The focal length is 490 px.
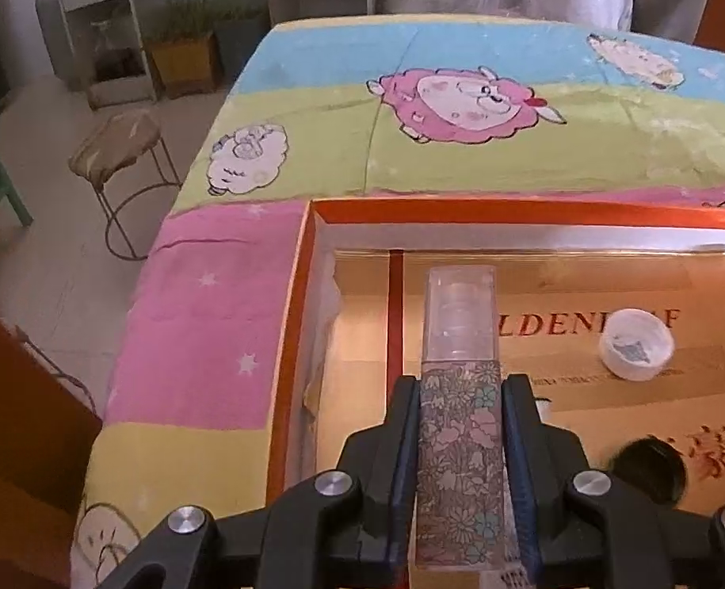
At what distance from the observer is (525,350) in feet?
0.621

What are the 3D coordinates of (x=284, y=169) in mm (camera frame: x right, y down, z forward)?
(-48, -72, 278)

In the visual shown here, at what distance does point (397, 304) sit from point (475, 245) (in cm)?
4.6

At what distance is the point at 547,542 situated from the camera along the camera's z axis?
68mm

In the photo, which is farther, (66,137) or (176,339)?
(66,137)

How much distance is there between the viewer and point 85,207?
1301 mm

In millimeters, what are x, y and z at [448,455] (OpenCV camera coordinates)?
(18, 36, 102)

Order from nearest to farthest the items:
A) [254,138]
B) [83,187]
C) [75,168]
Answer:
[254,138]
[75,168]
[83,187]

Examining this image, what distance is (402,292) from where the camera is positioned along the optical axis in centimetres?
21.4

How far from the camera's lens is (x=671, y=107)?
0.307 meters

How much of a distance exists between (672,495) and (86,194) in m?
1.600

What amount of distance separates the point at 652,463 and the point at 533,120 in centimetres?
23.8

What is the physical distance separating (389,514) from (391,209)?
151 mm

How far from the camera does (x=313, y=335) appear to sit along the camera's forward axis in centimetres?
19.7

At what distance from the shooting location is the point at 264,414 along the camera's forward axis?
185 mm

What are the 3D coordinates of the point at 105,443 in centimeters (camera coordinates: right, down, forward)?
(-11.1, 6.2, 17.8)

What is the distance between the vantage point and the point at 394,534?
0.076m

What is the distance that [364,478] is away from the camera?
0.087m

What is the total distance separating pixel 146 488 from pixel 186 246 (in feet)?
0.410

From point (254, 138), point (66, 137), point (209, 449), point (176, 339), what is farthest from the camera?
point (66, 137)

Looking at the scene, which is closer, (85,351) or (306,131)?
(306,131)

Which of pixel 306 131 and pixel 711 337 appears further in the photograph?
pixel 306 131

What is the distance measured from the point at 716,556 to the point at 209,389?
0.596 feet
